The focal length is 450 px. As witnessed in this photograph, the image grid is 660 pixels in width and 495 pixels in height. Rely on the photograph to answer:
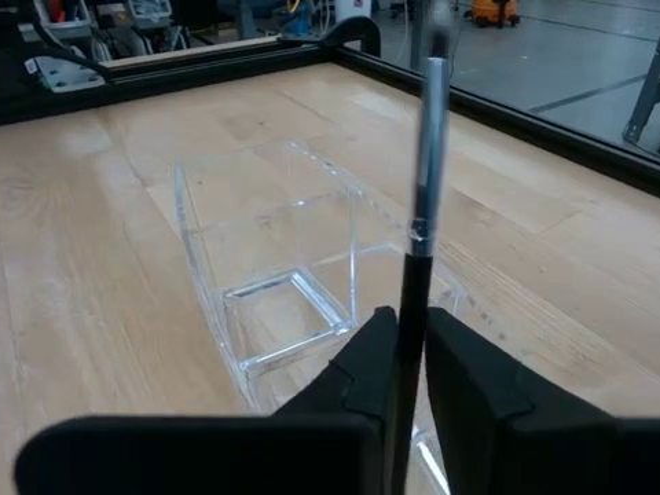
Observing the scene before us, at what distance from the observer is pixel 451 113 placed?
448 mm

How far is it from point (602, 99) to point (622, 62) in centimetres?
95.3

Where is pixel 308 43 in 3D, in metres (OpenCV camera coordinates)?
(-0.028, -0.280, 0.614)

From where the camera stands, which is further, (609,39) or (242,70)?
(609,39)

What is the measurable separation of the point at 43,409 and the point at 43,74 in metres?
0.404

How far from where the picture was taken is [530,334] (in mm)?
214

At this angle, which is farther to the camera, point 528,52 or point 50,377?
point 528,52

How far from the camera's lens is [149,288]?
0.256m

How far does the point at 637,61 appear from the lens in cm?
340.0

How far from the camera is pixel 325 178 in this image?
349mm

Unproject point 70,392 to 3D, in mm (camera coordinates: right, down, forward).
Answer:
(-114, 64, 203)

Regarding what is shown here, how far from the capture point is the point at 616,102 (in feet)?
8.978

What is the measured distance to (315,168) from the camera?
1.189 feet

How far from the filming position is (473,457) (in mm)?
68

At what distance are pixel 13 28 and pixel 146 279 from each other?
13.53 inches

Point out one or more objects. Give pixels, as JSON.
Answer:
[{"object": "clear plastic container", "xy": [272, 261]}, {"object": "silver ferrule", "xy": [431, 125]}]

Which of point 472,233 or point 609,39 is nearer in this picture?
point 472,233

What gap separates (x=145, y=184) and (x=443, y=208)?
22.6 centimetres
